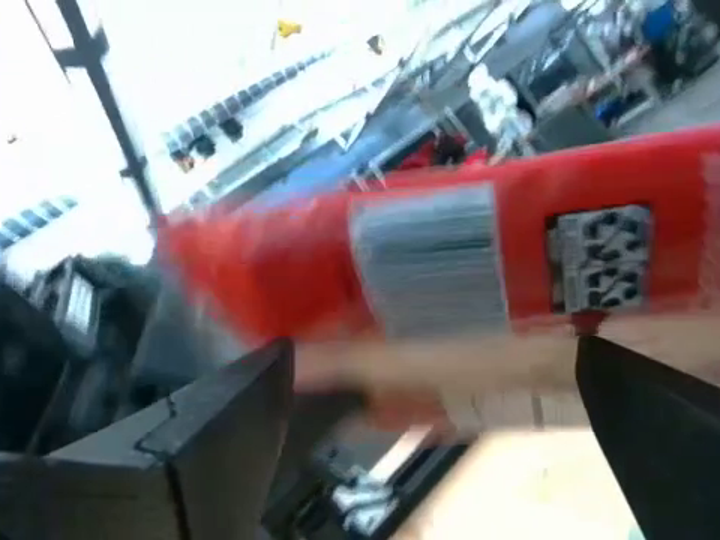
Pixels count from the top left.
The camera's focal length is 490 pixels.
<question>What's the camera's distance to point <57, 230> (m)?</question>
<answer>3.691</answer>
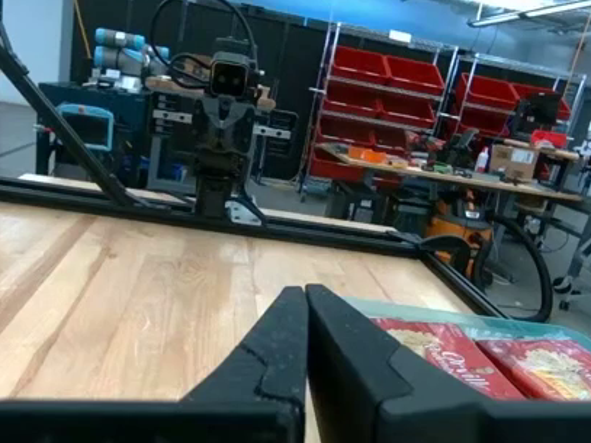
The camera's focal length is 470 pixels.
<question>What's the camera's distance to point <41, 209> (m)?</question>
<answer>0.663</answer>
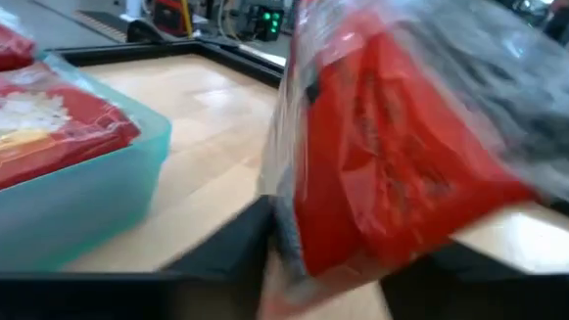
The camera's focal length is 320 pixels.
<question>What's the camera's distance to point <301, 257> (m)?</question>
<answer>0.080</answer>
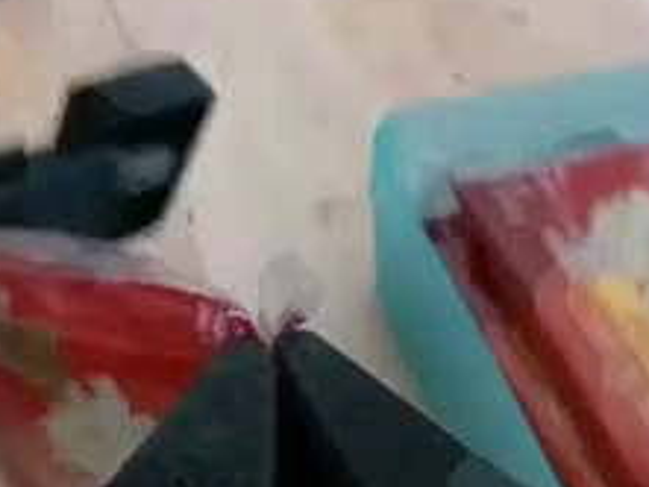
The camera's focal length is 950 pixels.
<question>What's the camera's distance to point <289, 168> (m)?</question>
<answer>0.371</answer>
